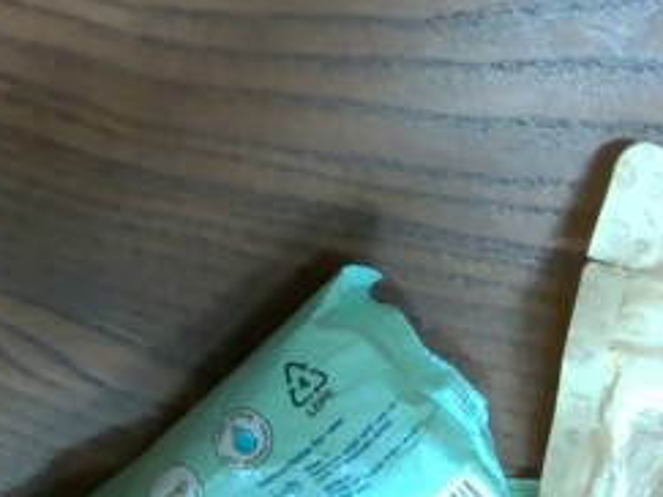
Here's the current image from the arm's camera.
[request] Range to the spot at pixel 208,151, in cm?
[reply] 20.3 cm.
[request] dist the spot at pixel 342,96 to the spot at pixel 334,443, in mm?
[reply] 76 mm.
